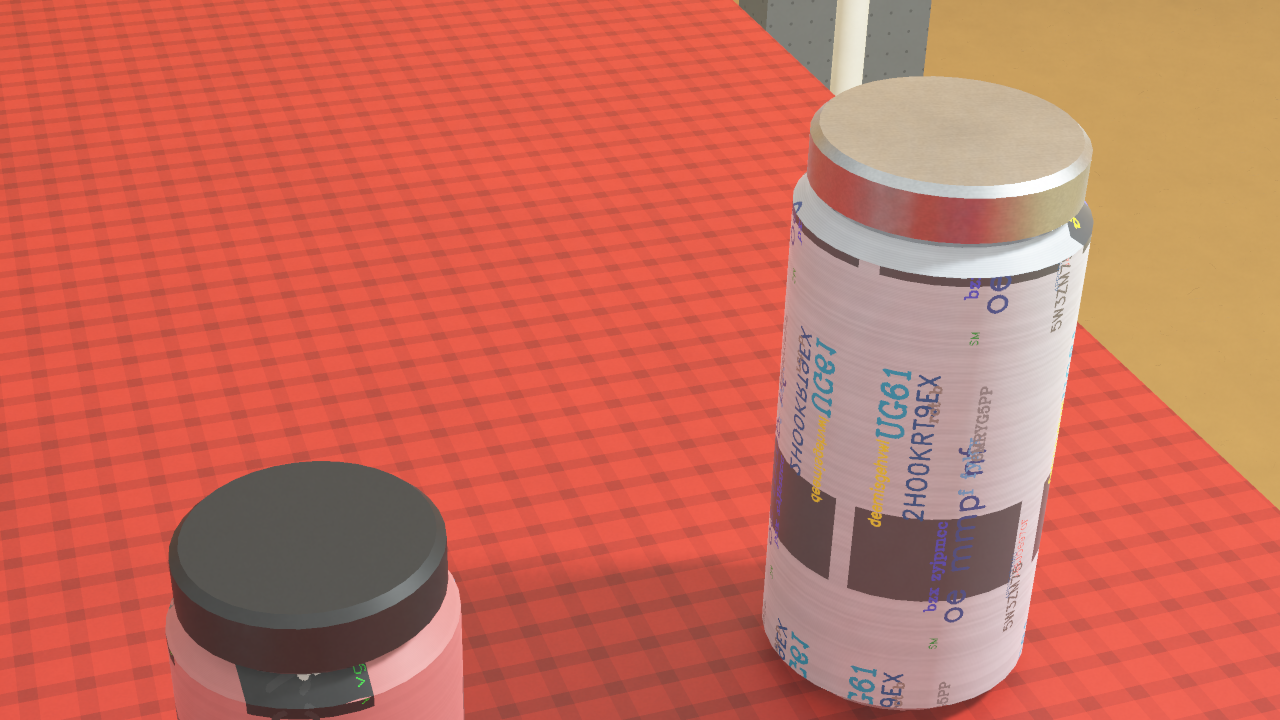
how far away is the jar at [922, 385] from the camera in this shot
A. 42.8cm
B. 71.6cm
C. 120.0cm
A

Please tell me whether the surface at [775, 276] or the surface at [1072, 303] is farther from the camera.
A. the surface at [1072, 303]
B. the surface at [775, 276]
B

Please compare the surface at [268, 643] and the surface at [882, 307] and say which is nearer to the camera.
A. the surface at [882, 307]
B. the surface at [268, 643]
B

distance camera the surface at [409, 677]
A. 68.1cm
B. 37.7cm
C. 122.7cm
B

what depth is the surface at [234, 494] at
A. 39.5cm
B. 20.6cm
A

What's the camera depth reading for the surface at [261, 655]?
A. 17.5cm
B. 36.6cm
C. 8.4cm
B

